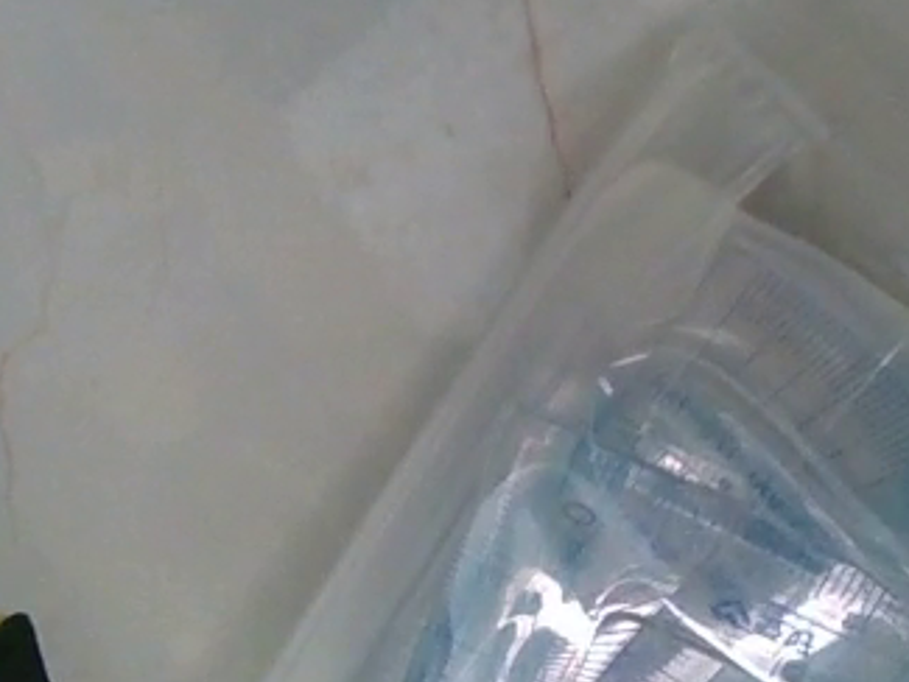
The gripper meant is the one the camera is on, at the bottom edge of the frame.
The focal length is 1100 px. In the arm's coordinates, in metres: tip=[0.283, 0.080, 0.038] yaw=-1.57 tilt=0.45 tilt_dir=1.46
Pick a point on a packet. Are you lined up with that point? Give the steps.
Packet: pixel (776, 644)
Going straight down, the gripper lands at: (664, 517)
Offset right in the picture ≈ 0.013 m
Offset up in the picture ≈ -0.012 m
Picture right, in the arm's axes = (cos(yaw), sin(yaw)) = (cos(-1.57), sin(-1.57)) = (0.001, -1.000)
Picture up, in the arm's axes = (-sin(yaw), cos(yaw)) = (1.000, 0.001)
Move = offset right · picture right + offset up · picture up = 0.013 · (0.001, -1.000) + (-0.012) · (1.000, 0.001) = (-0.012, -0.013) m
Target = tip + move = (0.283, 0.080) + (-0.012, -0.013) = (0.271, 0.067) m
Distance to move = √((-0.012)² + (-0.013)²) = 0.018 m
Lined up (within 0.02 m)? 0.018 < 0.02, so yes
